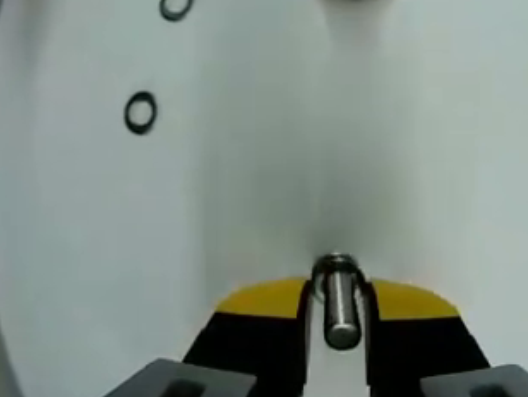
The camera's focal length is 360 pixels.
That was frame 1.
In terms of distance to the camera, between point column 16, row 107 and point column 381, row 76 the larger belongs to point column 16, row 107.
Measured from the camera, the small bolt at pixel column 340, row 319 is 3.7 inches away.
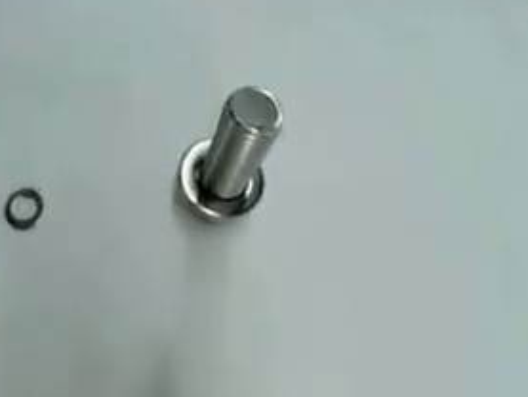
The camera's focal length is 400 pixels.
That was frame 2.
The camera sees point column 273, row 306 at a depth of 6.8 inches.
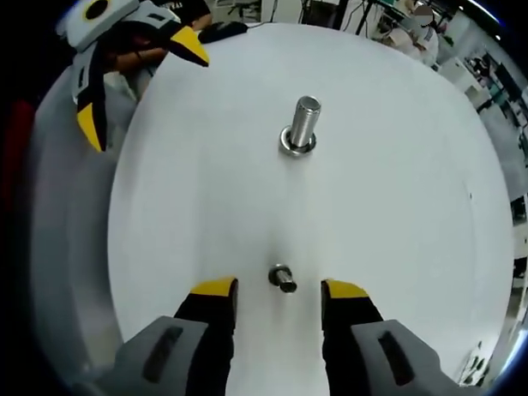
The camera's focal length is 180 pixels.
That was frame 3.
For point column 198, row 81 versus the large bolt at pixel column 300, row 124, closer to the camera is the large bolt at pixel column 300, row 124.
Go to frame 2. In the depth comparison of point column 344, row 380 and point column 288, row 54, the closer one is point column 344, row 380.
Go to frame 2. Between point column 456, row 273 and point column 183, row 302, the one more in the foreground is point column 183, row 302.
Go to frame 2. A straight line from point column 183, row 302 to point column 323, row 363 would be 2.7 inches long.
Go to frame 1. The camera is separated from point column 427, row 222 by 5.4 inches.
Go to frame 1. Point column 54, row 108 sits 6.6 inches from the camera.
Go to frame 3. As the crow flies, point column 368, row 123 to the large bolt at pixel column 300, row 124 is 5.2 inches.
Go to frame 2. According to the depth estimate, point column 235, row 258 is 6.9 inches from the camera.
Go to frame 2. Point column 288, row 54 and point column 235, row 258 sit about 5.1 inches from each other.
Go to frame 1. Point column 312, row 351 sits 5.9 inches from the camera.
